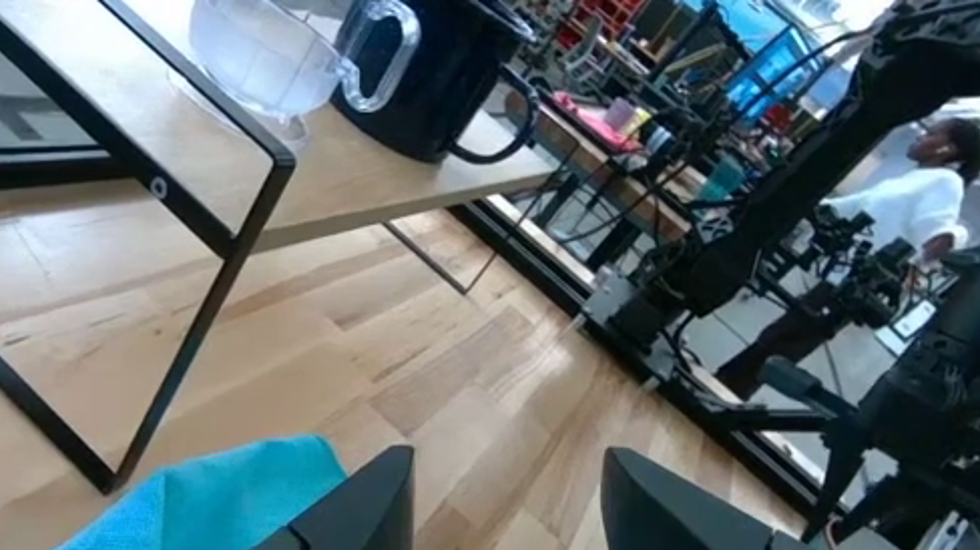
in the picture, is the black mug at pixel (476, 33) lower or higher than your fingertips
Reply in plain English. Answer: The black mug at pixel (476, 33) is higher in the picture.
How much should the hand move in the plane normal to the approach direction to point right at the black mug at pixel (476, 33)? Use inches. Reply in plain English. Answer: The alignment correction needed for the black mug at pixel (476, 33) in gripper coordinates is 0.1 inches left and 4.1 inches up.
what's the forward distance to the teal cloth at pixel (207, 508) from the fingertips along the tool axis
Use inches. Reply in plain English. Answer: Along the tool axis, the teal cloth at pixel (207, 508) sits beyond the tool tip by 6.2 inches.
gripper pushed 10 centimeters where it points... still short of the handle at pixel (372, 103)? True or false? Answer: True.
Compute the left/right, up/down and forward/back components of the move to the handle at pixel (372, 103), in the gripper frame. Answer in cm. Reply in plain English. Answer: The hand-frame displacement from the fingertips to the handle at pixel (372, 103) is 4.9 centimeters left, 6.7 centimeters up and 20.7 centimeters forward.
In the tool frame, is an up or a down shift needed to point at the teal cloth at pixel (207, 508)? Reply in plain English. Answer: For pointing at the teal cloth at pixel (207, 508), the required vertical shift in gripper coordinates is down.
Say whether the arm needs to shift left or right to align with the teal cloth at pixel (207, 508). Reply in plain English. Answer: Relative to the end effector, the teal cloth at pixel (207, 508) falls on the left.
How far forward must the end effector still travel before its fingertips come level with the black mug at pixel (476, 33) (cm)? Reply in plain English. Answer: Depth-wise, along the approach, the black mug at pixel (476, 33) lies in front of the fingers by 28.5 centimeters.
